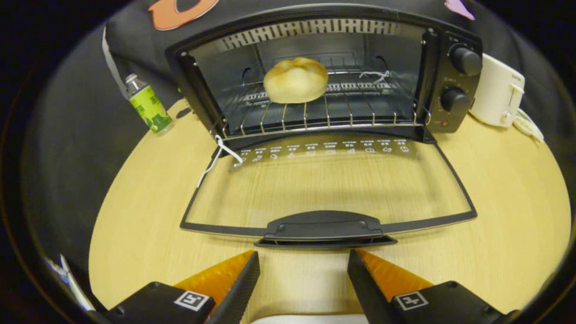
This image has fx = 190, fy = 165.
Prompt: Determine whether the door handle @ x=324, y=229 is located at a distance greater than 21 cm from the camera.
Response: nope

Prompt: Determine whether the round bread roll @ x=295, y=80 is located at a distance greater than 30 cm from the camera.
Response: nope

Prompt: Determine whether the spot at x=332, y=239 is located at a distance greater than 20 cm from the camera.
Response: nope

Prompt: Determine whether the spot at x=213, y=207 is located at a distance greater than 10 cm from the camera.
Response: yep

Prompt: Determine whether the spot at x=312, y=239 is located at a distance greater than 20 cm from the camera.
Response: nope

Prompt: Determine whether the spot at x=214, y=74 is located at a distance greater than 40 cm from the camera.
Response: nope

